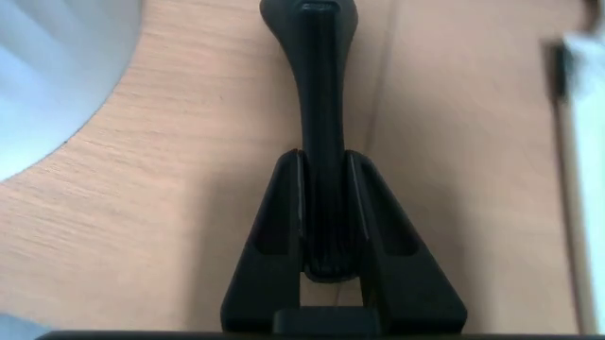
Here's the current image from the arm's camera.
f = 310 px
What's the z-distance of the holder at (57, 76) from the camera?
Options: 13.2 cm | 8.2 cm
13.2 cm
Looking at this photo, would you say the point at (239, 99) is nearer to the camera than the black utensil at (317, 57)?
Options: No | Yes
No
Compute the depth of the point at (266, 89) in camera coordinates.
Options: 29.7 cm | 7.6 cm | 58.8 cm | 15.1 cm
15.1 cm
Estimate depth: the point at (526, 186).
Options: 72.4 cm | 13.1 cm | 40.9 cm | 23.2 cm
13.1 cm
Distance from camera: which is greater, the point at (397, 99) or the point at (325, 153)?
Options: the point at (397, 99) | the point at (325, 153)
the point at (397, 99)
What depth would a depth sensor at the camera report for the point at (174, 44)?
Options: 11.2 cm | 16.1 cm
16.1 cm
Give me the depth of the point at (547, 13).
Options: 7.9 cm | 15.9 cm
15.9 cm
